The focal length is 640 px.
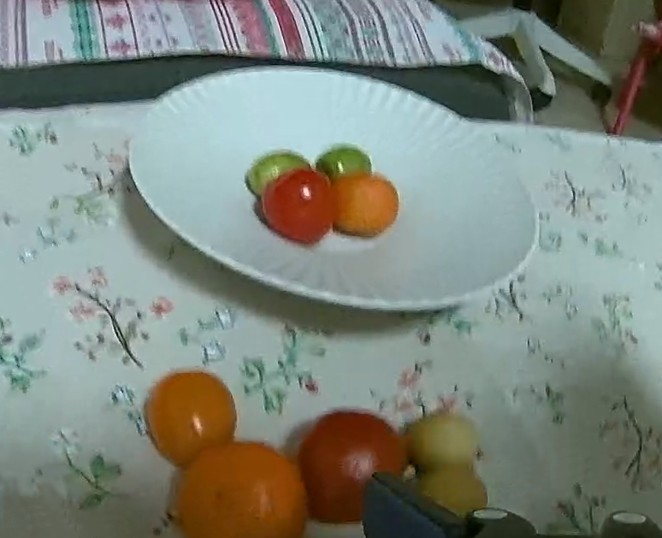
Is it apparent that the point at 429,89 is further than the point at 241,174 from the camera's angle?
Yes

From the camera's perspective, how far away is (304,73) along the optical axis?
0.405m

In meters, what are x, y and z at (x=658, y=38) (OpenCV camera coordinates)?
(0.792, -0.539, 1.288)

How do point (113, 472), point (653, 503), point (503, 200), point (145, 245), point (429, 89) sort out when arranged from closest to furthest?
point (113, 472) < point (653, 503) < point (145, 245) < point (503, 200) < point (429, 89)

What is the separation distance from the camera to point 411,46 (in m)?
0.507

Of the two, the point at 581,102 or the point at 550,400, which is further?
the point at 581,102

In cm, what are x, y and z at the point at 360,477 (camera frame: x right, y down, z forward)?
(1.2, 7.0, 21.1)

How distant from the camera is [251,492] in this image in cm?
19.0

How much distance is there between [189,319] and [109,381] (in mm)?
50

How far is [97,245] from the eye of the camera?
0.999 ft

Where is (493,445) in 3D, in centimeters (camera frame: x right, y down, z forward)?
(7.2, 7.2, 25.9)

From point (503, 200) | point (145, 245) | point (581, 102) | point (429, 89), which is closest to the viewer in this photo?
point (145, 245)

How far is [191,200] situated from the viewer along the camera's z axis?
0.303 metres

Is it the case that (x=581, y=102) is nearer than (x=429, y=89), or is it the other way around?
(x=429, y=89)

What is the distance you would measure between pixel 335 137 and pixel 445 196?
80 millimetres

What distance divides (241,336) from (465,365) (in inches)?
4.12

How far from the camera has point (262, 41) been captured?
0.452 m

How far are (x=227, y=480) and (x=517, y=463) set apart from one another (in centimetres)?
12.9

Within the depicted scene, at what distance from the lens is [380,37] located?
49.8 centimetres

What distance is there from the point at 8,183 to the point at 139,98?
0.410ft

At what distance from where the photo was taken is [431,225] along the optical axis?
0.348m

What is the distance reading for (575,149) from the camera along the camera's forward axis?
517mm

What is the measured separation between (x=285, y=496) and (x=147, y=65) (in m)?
0.328
